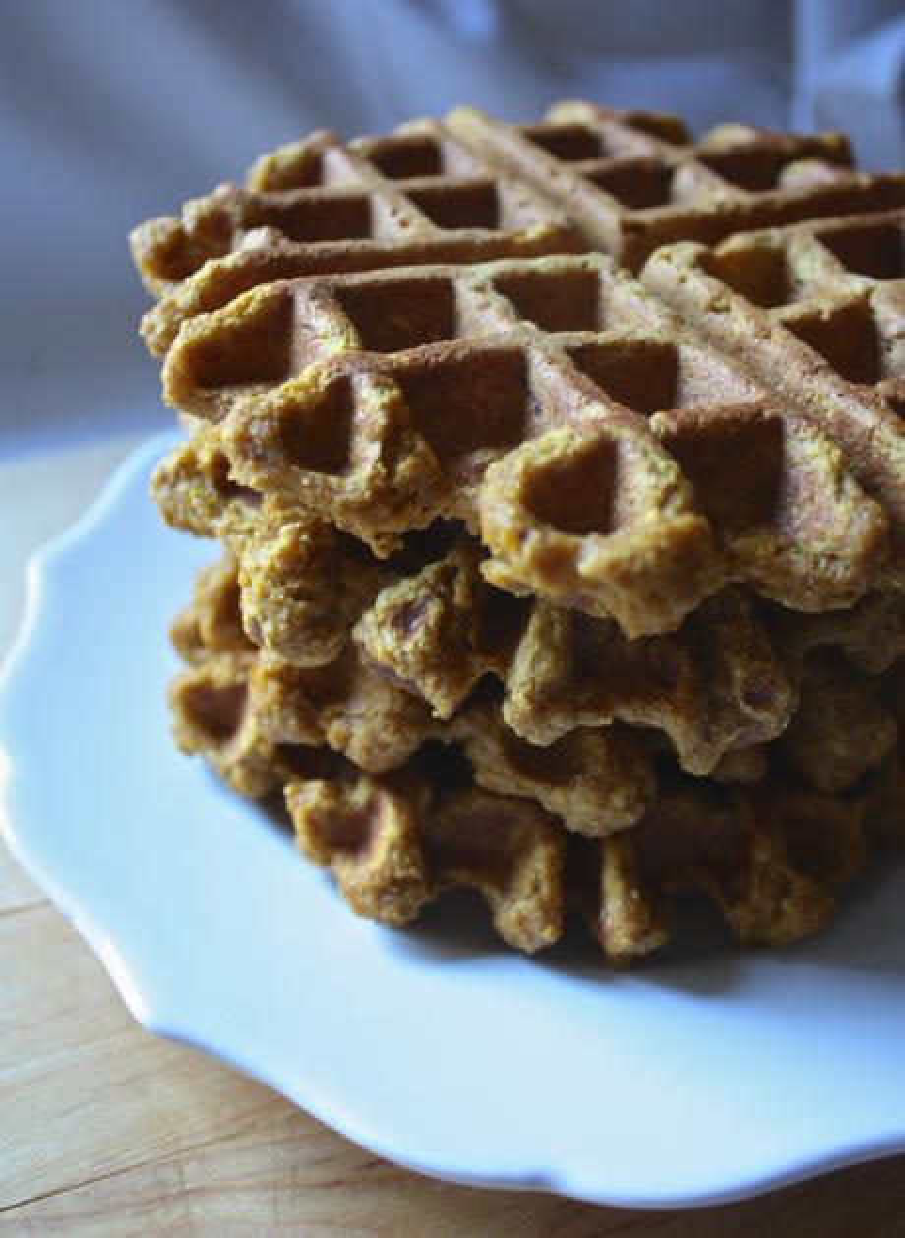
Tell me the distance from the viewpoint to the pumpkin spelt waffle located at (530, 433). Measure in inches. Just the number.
14.0
